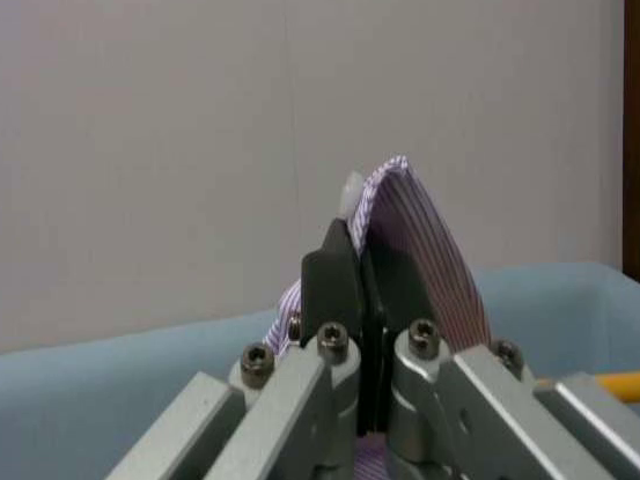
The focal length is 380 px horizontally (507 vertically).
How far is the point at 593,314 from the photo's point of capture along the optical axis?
0.739 m

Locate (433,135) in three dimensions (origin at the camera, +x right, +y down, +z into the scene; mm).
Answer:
(226, -155, 750)

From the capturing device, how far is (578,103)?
828 millimetres

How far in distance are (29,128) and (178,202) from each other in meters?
0.245

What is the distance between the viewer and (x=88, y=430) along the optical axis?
0.579 m

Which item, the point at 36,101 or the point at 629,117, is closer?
the point at 36,101

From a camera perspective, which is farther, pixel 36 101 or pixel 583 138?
pixel 583 138

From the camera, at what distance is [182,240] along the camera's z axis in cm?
64.4

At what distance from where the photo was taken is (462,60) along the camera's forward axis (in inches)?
30.07

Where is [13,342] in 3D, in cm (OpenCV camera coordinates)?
(-50.1, 12.6, 59.6)

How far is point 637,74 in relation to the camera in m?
0.836

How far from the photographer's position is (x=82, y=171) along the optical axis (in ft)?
1.998

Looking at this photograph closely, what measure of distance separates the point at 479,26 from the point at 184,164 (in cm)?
62.1

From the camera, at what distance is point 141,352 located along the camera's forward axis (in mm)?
613

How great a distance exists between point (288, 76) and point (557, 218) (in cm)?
61.6

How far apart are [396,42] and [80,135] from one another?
58.0cm
